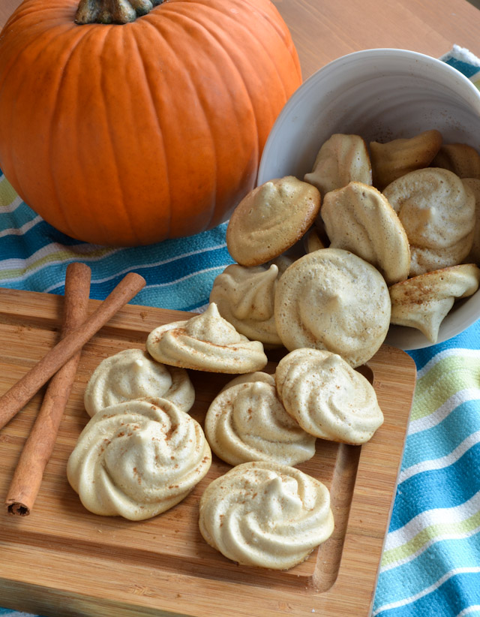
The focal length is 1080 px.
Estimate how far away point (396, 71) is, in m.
0.373
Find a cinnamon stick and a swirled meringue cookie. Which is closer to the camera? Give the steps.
Cinnamon stick: at (50, 402), depth: about 35.8 cm
Swirled meringue cookie: at (137, 458), depth: about 32.5 cm
Compare the depths: 32.5 < 35.8
Closer: swirled meringue cookie
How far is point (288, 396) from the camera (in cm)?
33.8
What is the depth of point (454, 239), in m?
0.363
